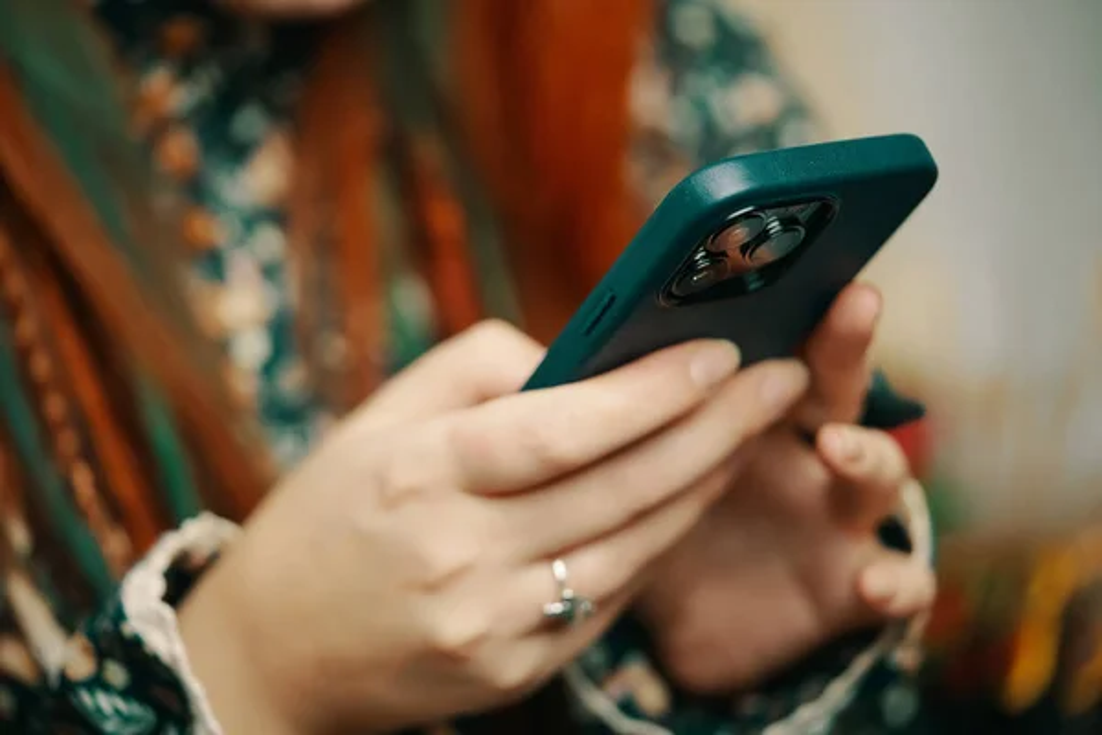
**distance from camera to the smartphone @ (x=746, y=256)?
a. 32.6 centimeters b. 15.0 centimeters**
a. 32.6 centimeters

